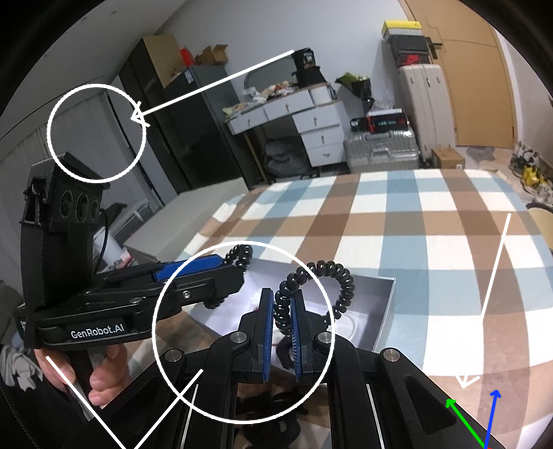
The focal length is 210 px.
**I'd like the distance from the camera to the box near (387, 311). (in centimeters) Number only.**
13.2

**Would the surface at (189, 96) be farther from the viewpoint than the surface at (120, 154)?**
No.

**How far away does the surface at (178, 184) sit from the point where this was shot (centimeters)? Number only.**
260.1

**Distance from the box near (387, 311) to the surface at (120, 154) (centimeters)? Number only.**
378.3

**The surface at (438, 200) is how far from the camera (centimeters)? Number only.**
29.1

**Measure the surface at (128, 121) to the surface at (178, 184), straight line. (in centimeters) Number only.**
132.6

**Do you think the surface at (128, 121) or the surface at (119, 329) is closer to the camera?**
surface at (119, 329)

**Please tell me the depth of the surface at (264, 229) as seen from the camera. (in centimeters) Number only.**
42.6

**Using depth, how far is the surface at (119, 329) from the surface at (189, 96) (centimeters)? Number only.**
220.4

